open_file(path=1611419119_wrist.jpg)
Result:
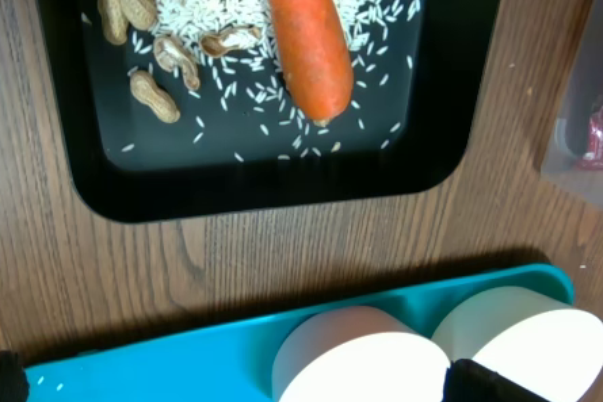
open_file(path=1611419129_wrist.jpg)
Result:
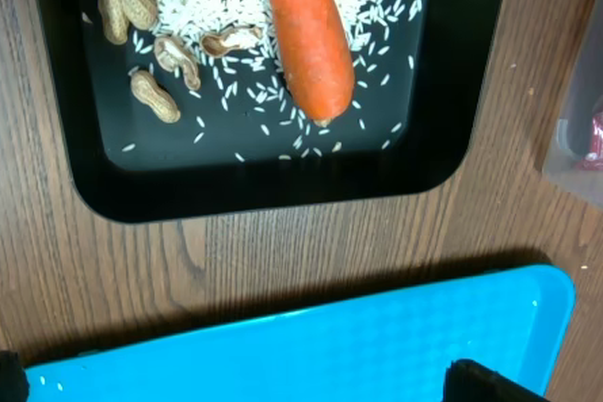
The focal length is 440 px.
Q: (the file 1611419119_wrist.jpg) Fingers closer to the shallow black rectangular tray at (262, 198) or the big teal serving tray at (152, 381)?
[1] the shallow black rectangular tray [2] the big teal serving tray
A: 1
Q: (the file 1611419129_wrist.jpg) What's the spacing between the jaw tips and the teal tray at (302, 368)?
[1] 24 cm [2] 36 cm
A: 1
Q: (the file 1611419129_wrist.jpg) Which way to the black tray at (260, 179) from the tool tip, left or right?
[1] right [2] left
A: 1
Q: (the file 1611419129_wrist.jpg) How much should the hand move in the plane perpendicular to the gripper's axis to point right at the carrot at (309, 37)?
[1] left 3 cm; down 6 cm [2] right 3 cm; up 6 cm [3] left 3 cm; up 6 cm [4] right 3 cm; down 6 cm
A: 2
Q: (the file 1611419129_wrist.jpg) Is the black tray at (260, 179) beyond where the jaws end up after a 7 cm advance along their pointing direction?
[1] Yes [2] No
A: 1
